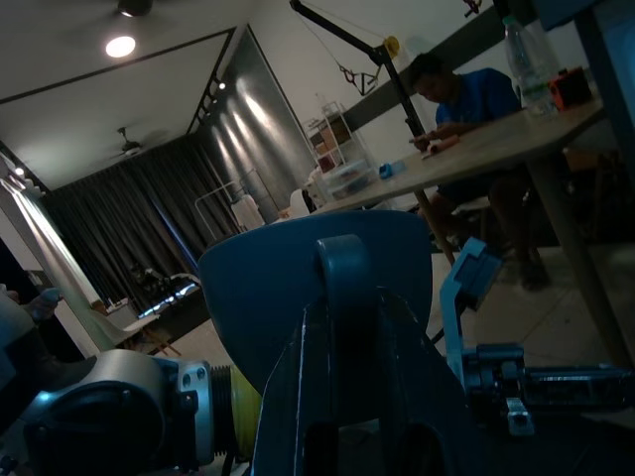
Tell me which of the point at (258,454) and the point at (232,298) is more distant from the lens. Reply in plain English.
The more distant is the point at (232,298).

which is deeper the point at (602,25) or the point at (536,109)
Reply in plain English.
My answer is the point at (536,109).

Depth to the point at (243,248), please. Reply in plain English.
Its depth is about 4.5 in.

In this picture, how far from the camera is the point at (295,267)? Reply in plain English.
Around 4.3 in.

